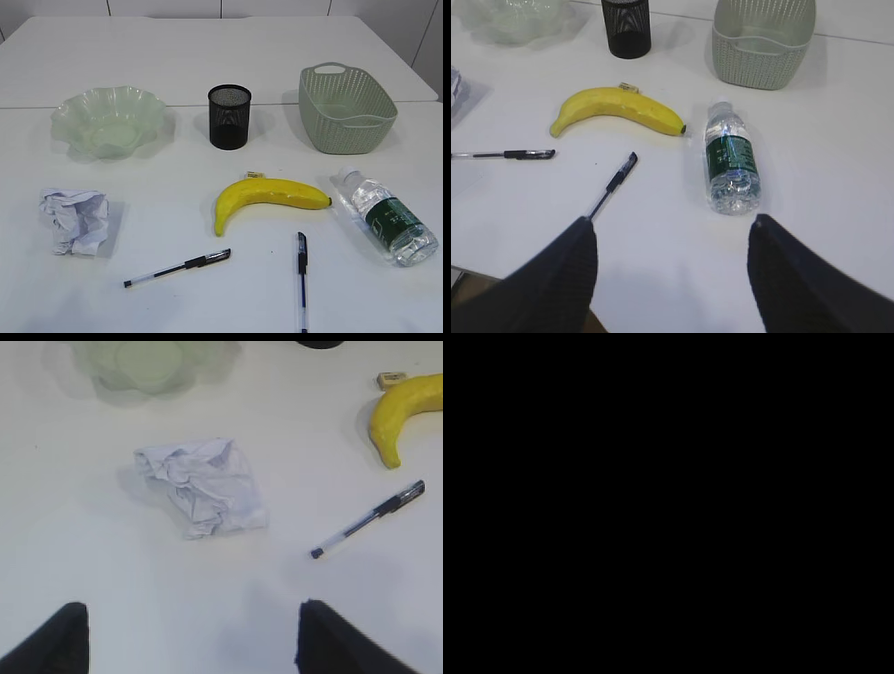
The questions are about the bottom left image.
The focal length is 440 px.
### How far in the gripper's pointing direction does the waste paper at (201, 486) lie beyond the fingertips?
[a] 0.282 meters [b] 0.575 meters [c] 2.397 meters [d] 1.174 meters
[a]

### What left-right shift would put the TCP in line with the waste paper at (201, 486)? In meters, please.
right: 0.011 meters

